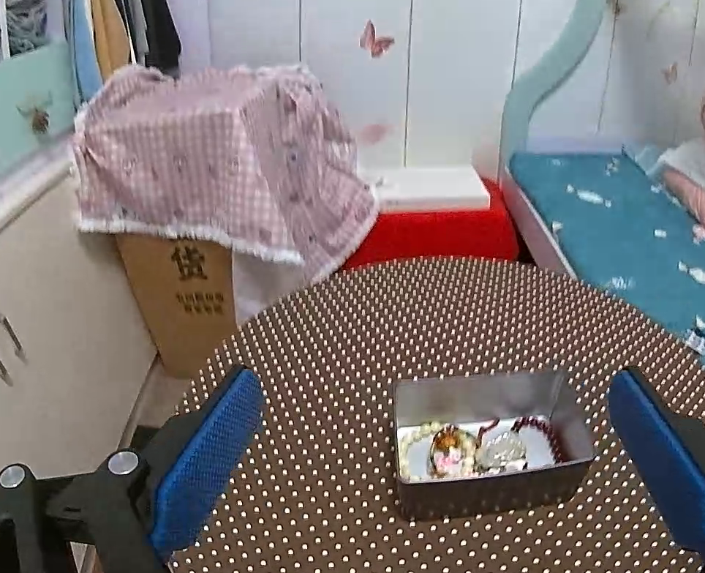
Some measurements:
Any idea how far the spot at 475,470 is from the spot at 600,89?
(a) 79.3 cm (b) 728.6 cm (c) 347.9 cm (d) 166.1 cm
d
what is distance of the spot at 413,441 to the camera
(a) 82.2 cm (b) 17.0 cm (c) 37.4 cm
c
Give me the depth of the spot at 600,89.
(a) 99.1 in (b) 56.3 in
b
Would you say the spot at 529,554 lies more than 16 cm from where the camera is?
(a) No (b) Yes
b
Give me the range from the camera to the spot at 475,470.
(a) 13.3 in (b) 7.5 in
a
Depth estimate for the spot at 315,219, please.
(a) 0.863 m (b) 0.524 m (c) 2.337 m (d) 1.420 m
d
